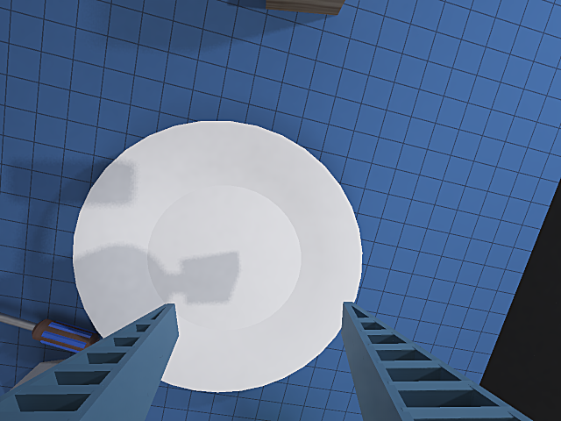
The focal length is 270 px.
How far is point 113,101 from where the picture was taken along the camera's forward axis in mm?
217

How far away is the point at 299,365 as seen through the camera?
247 mm

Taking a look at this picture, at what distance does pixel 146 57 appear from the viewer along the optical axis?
0.21 m

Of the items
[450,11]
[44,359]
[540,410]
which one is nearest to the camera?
[450,11]

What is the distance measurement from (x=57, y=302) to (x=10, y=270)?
0.150 ft

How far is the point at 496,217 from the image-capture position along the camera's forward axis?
10.13 inches

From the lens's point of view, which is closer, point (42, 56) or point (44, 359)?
point (42, 56)

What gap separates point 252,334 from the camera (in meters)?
0.26

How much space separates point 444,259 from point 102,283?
308 mm

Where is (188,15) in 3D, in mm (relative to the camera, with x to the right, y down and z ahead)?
(-71, -150, 210)

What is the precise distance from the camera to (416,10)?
8.68 inches

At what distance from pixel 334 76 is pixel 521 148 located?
0.18 m

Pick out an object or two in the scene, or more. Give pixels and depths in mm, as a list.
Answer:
- screwdriver (55, 332): 232 mm
- plate (221, 251): 241 mm

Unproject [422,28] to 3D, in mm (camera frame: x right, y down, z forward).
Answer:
(117, -149, 223)

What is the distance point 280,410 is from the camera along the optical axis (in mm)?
279

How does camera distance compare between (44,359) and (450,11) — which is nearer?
(450,11)

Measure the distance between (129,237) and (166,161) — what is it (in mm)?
72

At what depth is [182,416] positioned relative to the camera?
27.3 centimetres
